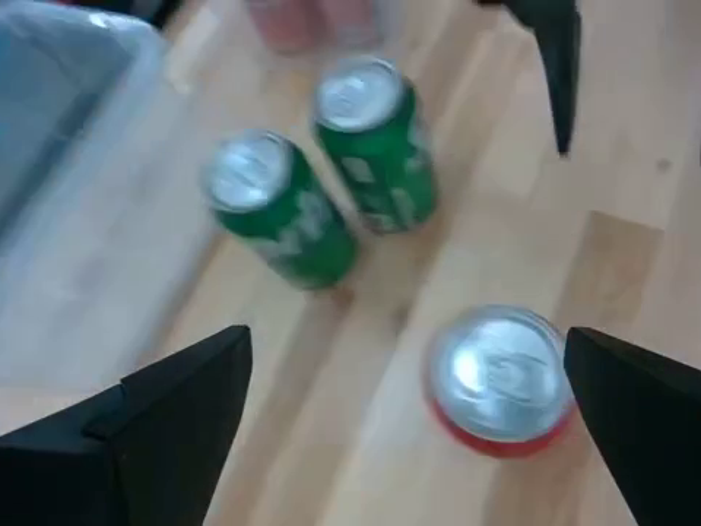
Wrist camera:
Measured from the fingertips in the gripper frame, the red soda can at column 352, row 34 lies 2 cm left, 11 cm up and 38 cm forward.
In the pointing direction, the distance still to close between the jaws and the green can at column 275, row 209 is 16 cm.
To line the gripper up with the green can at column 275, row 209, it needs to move 6 cm left.
